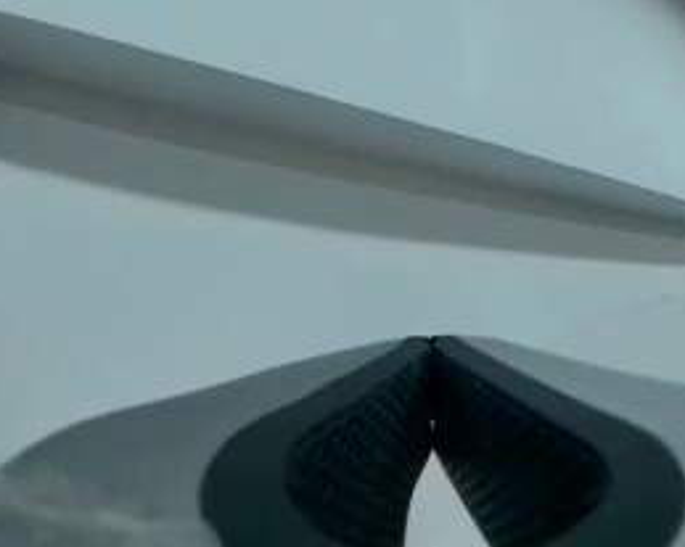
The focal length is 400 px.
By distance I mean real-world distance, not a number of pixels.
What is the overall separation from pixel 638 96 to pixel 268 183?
1077 millimetres

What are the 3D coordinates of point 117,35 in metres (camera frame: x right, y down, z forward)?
(-0.312, -0.285, 0.439)

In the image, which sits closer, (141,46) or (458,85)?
(141,46)

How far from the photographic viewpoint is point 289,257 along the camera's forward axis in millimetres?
658

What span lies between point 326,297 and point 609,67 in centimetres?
99.2

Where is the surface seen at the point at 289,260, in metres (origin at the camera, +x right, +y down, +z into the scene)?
(-0.084, -0.020, 0.657)

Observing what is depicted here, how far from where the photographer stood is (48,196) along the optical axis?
538mm

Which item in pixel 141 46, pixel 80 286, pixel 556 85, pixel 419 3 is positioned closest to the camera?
pixel 141 46

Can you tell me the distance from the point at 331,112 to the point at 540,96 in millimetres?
475

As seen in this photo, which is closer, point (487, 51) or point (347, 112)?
point (347, 112)

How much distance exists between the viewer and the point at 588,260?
90.4 cm

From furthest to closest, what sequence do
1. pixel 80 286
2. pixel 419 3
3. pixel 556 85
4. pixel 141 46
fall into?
pixel 556 85
pixel 419 3
pixel 80 286
pixel 141 46

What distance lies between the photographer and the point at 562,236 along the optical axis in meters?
0.880

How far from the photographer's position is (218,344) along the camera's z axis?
23.85 inches

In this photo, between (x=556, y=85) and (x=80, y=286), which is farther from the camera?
(x=556, y=85)

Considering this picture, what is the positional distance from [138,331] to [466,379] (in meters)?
0.569

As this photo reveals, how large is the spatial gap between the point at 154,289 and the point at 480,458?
57.1cm

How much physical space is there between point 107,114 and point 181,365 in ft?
1.301

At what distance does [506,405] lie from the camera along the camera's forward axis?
85mm

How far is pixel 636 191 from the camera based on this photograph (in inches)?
32.69

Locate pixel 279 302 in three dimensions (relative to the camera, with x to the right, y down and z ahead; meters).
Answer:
(-0.097, 0.046, 0.643)

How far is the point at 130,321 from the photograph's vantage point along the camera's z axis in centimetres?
56.8

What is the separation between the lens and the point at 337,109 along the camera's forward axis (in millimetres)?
565
